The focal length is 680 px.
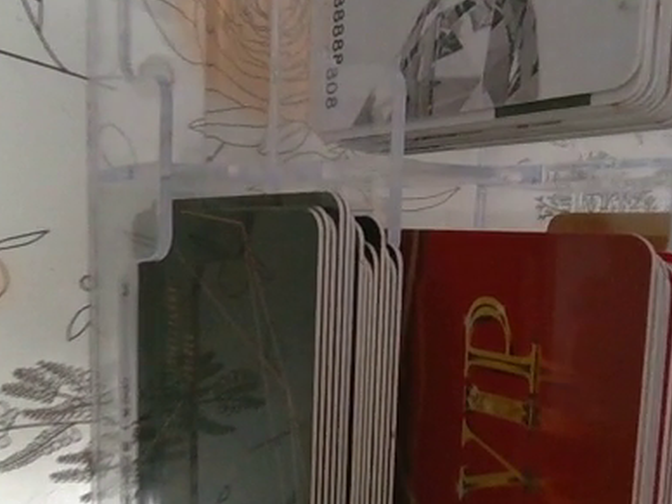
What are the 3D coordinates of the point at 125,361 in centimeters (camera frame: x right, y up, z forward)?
(-4.0, -2.1, 12.4)

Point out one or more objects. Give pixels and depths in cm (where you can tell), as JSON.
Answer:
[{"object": "red card", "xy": [530, 397], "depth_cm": 8.4}, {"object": "clear box", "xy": [115, 241]}, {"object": "black credit cards", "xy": [246, 449], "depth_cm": 9.0}]

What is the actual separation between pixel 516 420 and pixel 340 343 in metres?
0.025

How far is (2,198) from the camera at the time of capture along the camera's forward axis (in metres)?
0.114

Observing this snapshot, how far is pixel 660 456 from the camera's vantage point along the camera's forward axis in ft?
0.251

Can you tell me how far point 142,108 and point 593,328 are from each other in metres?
0.087

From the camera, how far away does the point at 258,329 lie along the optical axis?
0.088 m

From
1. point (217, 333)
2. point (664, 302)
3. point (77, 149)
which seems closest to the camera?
point (664, 302)

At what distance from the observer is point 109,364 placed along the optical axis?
0.123m

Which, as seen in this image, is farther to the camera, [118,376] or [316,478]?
[118,376]

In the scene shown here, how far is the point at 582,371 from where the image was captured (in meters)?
0.080

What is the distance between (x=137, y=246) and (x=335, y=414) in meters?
0.061

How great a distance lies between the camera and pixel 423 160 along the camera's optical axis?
0.155 meters

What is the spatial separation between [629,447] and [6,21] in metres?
0.114

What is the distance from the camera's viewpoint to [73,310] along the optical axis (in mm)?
120

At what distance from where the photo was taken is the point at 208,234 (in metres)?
0.099

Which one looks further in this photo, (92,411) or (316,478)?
(92,411)

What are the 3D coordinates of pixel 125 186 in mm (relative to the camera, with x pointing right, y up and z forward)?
(-39, 12, 124)
